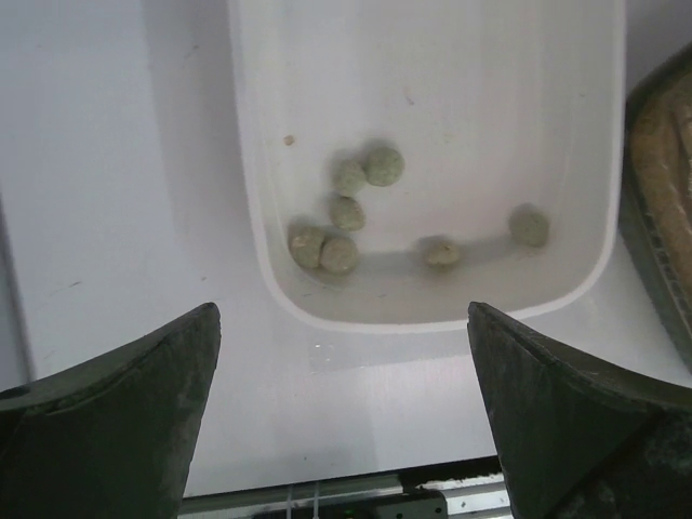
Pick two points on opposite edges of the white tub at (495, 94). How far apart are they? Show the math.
Actual size ≈ 27.7 cm
Opposite edges: (243, 165), (619, 165)
Size in the image = 619 - 243 = 376 px
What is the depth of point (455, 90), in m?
0.371
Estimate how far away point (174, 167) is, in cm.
36.2
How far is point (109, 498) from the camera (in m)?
0.081
